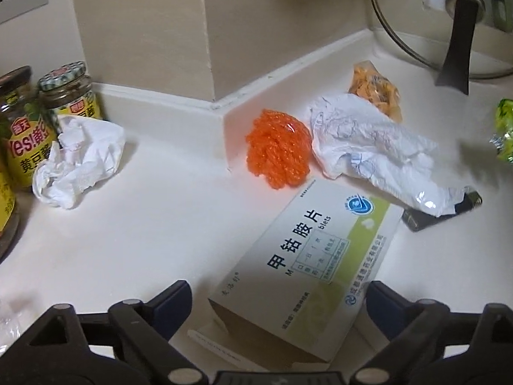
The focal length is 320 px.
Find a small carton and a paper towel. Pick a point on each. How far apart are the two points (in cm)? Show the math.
Small carton: pixel (286, 306), depth ≈ 15.4 cm
Paper towel: pixel (93, 144), depth ≈ 26.9 cm
Gap in the image plane ≈ 21.6 cm
Depth gap = 26.9 - 15.4 = 11.5 cm
Straight-line distance = √(gap in the image plane² + depth gap²) = √(21.6² + 11.5²) = 24.5 cm
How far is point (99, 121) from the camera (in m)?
0.275
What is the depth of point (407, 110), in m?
0.380
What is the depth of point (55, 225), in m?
0.235
